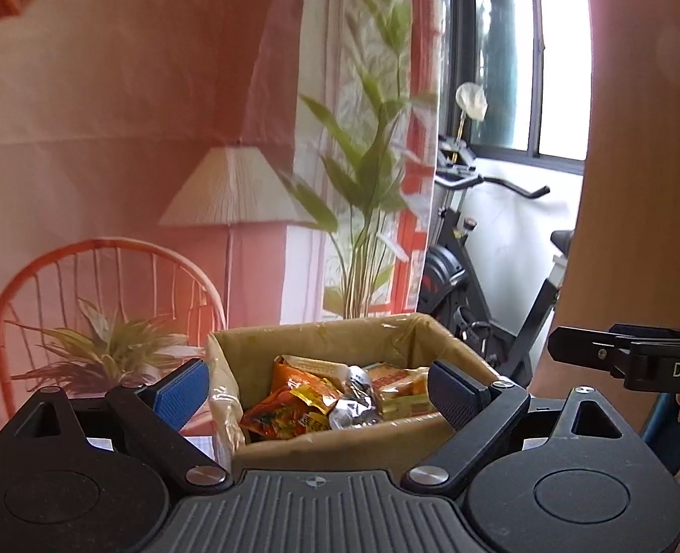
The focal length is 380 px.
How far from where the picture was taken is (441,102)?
6.356 feet

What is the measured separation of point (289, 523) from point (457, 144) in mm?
1716

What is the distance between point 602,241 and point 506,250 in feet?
3.31

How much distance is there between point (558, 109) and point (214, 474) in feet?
6.02

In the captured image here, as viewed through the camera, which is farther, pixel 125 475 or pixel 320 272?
pixel 320 272

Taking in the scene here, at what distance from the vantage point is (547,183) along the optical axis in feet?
4.30

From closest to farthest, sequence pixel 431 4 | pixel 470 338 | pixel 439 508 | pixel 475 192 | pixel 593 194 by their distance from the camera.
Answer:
pixel 439 508 < pixel 593 194 < pixel 431 4 < pixel 470 338 < pixel 475 192

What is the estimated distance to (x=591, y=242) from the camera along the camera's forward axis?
2.025 feet

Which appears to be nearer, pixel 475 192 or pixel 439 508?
pixel 439 508

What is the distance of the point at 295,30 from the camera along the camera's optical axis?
1.728 feet

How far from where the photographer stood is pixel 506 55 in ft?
5.27

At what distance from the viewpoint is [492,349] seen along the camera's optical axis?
50.44 inches

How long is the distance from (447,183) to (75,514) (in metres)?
1.28

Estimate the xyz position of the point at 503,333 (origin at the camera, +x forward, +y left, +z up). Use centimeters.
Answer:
(125.6, -59.1, -20.3)

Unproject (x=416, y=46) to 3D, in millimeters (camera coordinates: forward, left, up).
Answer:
(697, -173, 496)

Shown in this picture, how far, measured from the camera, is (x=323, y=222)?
68.7 centimetres

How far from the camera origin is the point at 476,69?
1.80m

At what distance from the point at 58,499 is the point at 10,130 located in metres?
0.52

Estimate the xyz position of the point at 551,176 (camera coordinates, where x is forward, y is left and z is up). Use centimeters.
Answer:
(129.8, -84.9, 39.3)

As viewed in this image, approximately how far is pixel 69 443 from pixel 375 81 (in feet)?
2.43

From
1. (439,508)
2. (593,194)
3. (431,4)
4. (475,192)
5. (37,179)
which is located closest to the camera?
(439,508)

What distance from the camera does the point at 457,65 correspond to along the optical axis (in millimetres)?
1835

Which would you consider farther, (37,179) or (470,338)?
(470,338)
